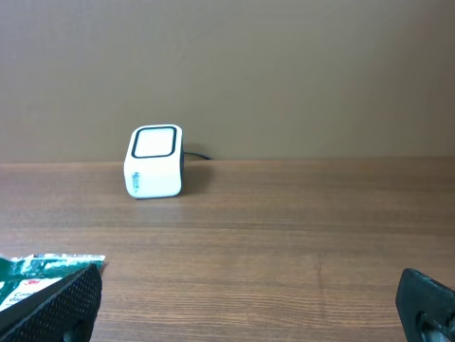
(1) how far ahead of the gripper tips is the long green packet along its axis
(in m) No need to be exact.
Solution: 0.19 m
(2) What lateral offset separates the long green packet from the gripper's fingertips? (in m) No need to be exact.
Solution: left by 0.27 m
